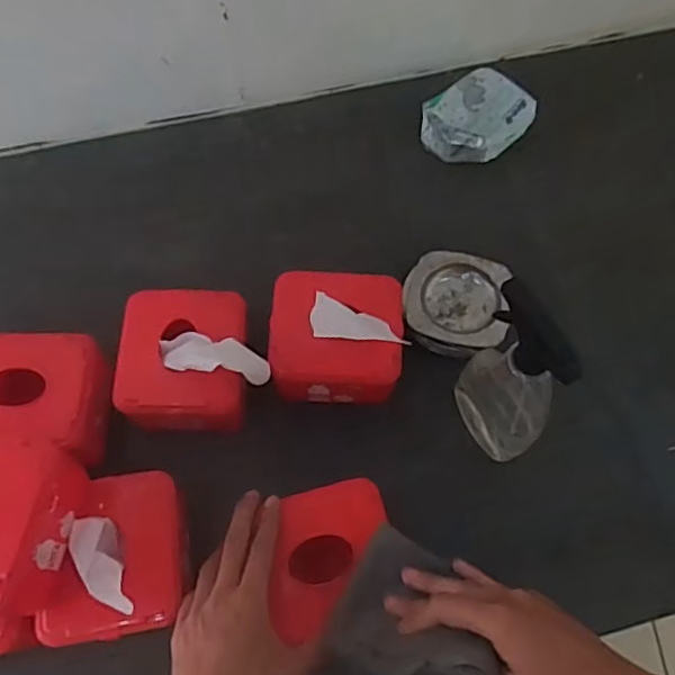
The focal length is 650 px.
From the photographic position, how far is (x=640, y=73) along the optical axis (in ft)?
2.957

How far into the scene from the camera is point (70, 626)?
512 mm

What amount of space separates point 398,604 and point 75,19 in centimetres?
71.8

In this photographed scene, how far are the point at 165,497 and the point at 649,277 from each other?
0.597 metres

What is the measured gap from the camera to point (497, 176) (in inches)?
31.10

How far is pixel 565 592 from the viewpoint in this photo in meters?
0.657

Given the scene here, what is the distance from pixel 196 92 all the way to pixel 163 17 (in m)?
0.089

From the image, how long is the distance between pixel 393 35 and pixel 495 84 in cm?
19.5

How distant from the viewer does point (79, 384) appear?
59.7 cm

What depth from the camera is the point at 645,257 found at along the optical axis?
2.548 feet

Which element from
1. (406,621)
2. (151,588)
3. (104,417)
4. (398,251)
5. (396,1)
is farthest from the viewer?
(396,1)

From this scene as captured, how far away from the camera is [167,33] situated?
763mm

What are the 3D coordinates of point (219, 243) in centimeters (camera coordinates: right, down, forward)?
(-13.6, -10.9, 75.4)

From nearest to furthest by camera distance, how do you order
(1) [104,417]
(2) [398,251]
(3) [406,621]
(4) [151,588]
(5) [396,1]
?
(3) [406,621] < (4) [151,588] < (1) [104,417] < (2) [398,251] < (5) [396,1]

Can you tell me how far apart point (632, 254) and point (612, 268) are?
2.7 cm

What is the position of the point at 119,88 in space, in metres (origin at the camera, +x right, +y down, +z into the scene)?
(-0.267, -0.306, 0.797)

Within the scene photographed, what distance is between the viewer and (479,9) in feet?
3.015

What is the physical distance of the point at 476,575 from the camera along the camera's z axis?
0.518 metres

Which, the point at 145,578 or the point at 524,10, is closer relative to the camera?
the point at 145,578

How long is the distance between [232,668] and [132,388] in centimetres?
25.8

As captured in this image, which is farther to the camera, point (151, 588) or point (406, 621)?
point (151, 588)

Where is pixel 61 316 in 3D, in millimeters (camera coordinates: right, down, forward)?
(-295, -22, 693)

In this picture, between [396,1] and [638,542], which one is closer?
[638,542]
